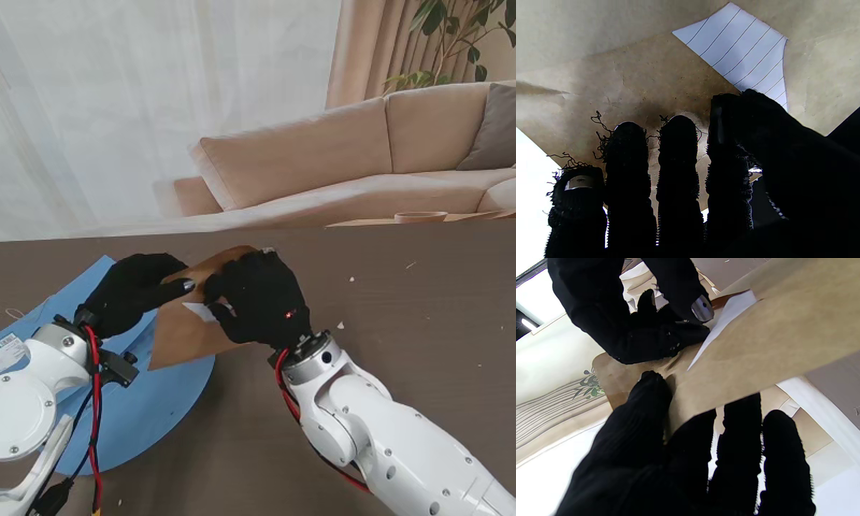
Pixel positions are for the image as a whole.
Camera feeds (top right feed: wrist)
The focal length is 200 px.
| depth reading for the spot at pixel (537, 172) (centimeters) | 39 |
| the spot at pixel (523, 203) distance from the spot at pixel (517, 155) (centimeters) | 11 |
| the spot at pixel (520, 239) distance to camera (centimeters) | 40 |
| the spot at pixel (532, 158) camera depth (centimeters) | 37 |
